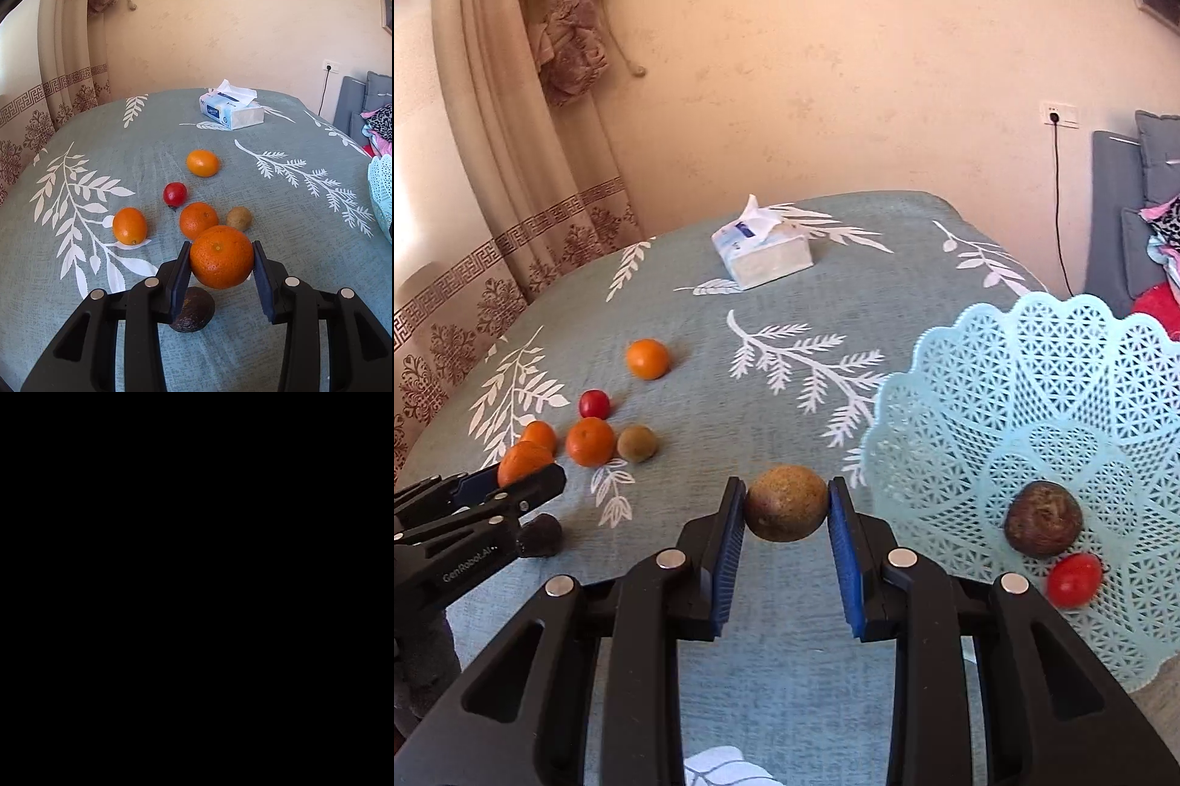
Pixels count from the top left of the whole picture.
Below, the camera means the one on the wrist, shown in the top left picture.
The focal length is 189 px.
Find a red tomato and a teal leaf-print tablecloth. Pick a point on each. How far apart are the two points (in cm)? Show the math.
Red tomato: pixel (175, 194), depth ≈ 20.6 cm
Teal leaf-print tablecloth: pixel (285, 210), depth ≈ 22.3 cm
Gap across the image ≈ 13.2 cm
Depth gap = 22.3 − 20.6 = 1.7 cm
Distance = √(gap across the image² + depth gap²) = √(13.2² + 1.7²) = 13.3 cm
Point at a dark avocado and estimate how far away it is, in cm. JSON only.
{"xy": [192, 311], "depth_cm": 11.4}
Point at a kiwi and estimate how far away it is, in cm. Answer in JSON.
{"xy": [239, 218], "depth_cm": 18.7}
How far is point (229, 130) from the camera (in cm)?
35.2
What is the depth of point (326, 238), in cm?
19.3
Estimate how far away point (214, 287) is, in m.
0.096
